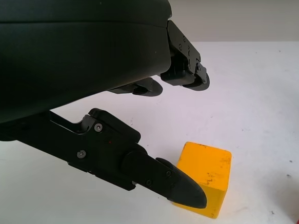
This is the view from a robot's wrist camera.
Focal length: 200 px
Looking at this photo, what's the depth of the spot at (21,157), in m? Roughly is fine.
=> The depth is 0.27 meters.
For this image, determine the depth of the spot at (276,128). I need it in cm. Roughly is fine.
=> Around 28 centimeters.
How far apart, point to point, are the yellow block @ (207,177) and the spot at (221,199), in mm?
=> Straight line: 21 millimeters.
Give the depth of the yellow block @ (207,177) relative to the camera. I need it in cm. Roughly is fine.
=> 17 centimeters or so.
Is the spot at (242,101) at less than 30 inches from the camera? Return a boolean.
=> True
